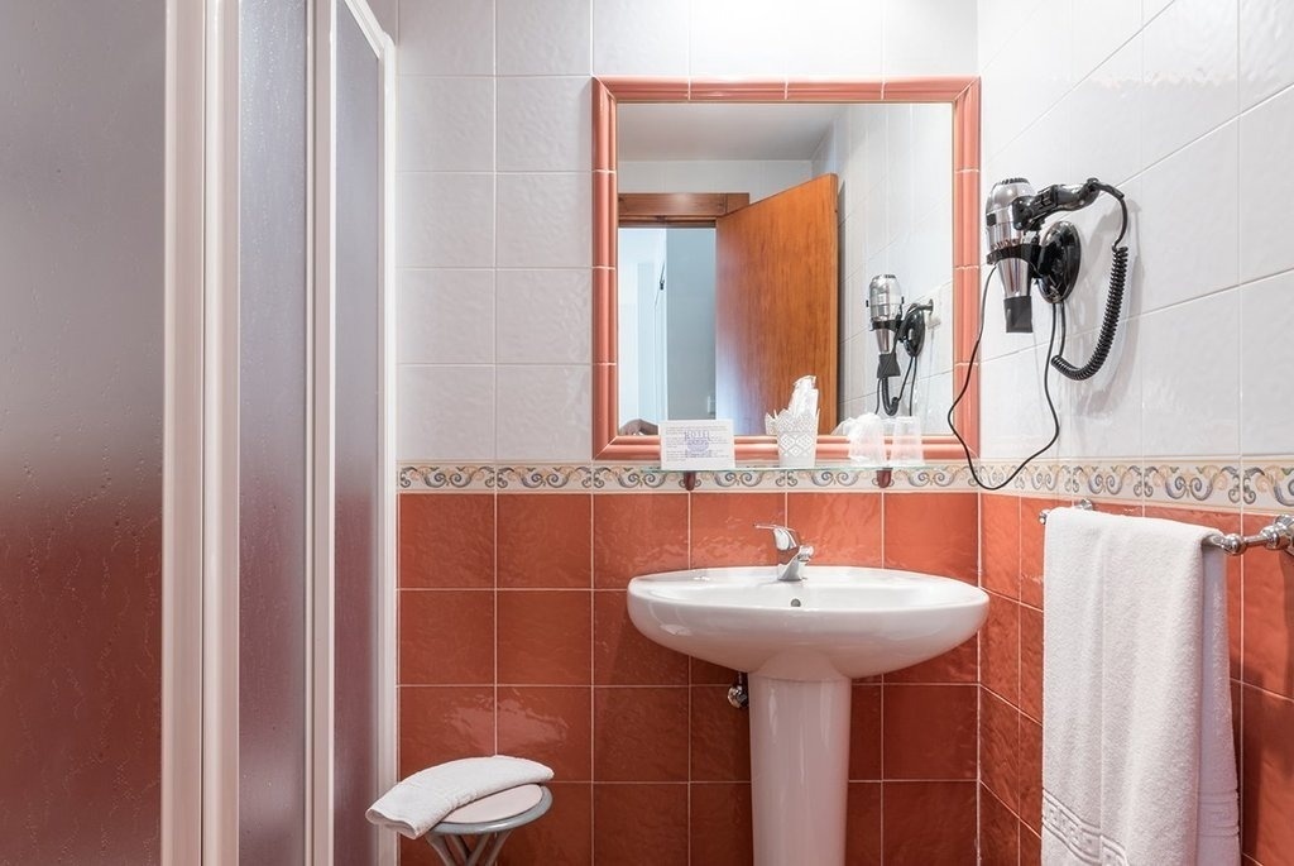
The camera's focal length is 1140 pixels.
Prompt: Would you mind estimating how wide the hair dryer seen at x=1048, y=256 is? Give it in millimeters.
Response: About 183 millimeters

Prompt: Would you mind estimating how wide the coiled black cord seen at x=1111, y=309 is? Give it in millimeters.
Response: About 70 millimeters

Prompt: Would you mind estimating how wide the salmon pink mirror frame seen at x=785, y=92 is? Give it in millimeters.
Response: About 635 millimeters

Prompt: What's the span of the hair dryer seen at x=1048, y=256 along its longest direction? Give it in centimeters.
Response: About 28 centimeters

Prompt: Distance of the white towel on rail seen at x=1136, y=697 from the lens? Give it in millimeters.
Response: About 1216 millimeters

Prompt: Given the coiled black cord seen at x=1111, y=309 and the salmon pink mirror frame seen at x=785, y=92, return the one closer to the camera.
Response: The coiled black cord

